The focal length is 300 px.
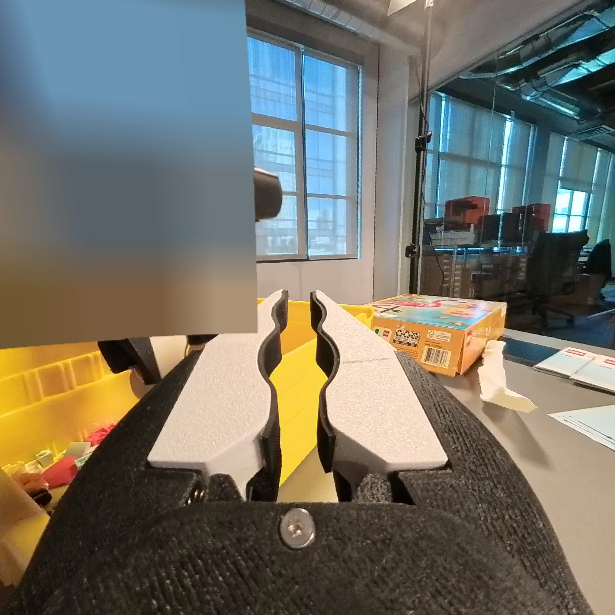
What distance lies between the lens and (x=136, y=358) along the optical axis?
168 millimetres

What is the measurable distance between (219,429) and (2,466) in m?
0.25

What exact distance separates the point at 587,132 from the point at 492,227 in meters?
2.63

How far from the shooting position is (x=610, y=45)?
10.272 ft

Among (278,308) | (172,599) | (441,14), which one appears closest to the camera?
(172,599)

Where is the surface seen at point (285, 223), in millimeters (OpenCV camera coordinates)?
(-252, -895, 3283)

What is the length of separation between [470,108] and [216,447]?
572.8cm

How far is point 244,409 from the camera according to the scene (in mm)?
74

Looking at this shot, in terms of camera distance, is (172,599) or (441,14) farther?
(441,14)

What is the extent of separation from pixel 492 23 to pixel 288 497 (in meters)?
3.73

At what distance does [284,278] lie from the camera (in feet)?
10.66

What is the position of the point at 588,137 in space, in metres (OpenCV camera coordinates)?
(4.414, -2.665, 4.985)

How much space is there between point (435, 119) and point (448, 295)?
2.40m

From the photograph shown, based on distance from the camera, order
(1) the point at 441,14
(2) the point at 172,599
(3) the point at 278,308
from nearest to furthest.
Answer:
(2) the point at 172,599, (3) the point at 278,308, (1) the point at 441,14

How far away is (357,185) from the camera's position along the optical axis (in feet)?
12.07

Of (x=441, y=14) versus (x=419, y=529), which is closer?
(x=419, y=529)

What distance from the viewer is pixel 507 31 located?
2506mm

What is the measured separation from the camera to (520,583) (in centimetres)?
4.3

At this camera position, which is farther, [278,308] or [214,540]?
[278,308]

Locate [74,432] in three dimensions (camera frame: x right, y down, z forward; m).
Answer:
(-0.200, 0.108, 0.247)

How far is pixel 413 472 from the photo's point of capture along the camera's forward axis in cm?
6.2

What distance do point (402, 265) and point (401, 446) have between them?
384.6cm

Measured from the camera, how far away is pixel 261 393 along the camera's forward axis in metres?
0.08
